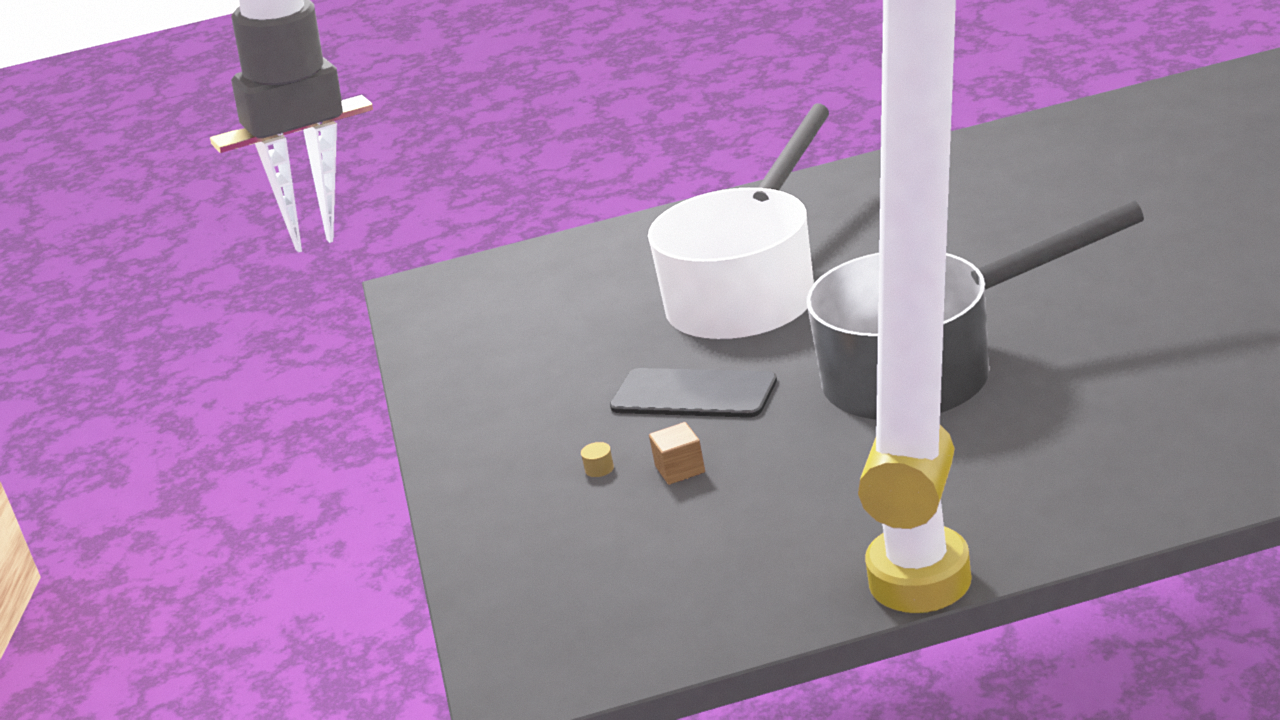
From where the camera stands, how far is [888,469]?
4.577 feet

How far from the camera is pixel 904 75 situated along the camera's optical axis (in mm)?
1232

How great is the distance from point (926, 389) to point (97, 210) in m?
3.715

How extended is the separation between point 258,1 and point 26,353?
2.863 m

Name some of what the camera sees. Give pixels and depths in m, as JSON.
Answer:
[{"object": "pot", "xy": [732, 231], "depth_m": 2.018}, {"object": "phone", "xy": [694, 392], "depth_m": 1.802}]

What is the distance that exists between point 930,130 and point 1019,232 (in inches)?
30.58

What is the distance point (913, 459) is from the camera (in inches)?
54.91

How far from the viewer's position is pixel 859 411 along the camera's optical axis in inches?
67.79

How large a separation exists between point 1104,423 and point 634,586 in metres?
0.460

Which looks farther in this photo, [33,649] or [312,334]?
[312,334]

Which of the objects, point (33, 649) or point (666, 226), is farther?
point (33, 649)

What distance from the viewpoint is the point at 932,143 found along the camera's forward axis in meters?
1.257

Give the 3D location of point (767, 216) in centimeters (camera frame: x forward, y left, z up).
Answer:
(199.6, -14.1, 15.9)

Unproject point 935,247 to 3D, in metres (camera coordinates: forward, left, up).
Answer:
(1.304, -0.214, 0.082)

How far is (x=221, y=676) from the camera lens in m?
2.852

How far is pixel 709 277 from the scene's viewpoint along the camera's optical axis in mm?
1867

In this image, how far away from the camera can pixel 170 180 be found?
4.775 m

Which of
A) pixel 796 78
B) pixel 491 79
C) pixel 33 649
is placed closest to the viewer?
pixel 33 649
